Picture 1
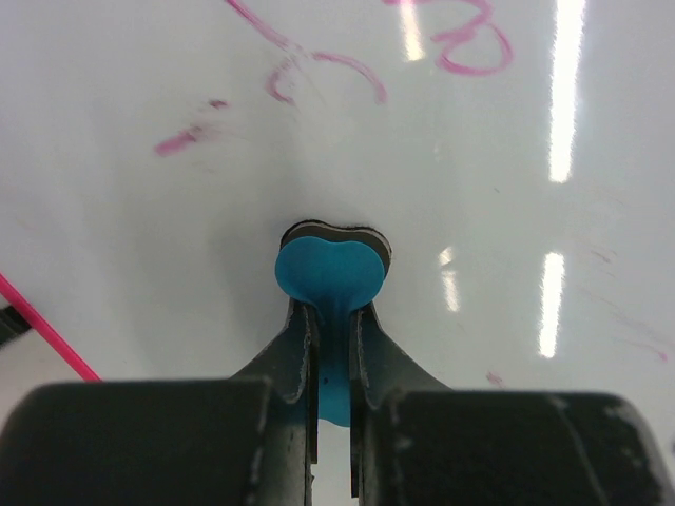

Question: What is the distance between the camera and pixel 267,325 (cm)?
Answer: Around 16.5 centimeters.

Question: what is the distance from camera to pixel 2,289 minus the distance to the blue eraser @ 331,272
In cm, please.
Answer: By about 2.5 centimeters.

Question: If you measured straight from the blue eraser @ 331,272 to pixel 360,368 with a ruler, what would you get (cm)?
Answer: Looks like 4.3 centimeters.

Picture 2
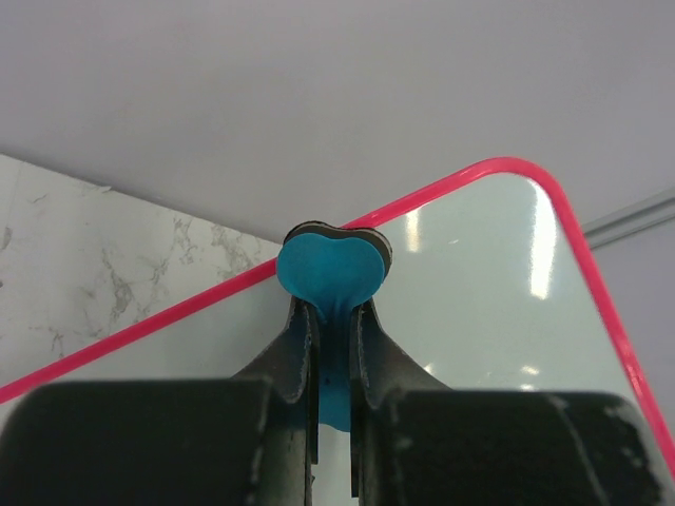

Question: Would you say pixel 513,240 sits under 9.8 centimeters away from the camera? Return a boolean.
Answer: false

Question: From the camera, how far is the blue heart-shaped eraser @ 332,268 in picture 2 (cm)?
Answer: 12.2 centimeters, roughly.

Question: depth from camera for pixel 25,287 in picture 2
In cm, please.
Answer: It's 24.9 centimeters away.

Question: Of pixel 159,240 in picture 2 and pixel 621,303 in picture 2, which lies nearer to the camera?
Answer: Pixel 159,240 in picture 2 is closer.

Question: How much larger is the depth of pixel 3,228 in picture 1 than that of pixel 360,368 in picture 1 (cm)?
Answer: Close to 5.7 centimeters.

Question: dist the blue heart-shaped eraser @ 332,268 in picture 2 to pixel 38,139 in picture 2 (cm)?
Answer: I'd say 27.3 centimeters.

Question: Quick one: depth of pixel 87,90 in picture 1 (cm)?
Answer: 13.7 centimeters or so.

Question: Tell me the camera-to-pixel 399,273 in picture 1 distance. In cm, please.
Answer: It's about 15.7 centimeters away.

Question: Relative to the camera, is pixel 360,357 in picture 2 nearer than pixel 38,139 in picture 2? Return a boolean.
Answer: true

